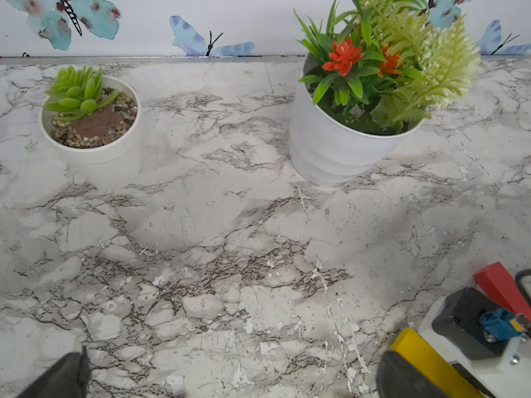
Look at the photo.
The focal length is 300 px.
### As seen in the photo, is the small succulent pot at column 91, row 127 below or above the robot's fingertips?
The small succulent pot at column 91, row 127 appears above the robot's fingertips in the photo.

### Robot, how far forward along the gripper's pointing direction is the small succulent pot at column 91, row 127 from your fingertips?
About 21.7 cm, forward only.

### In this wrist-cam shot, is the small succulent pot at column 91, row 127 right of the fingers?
No.

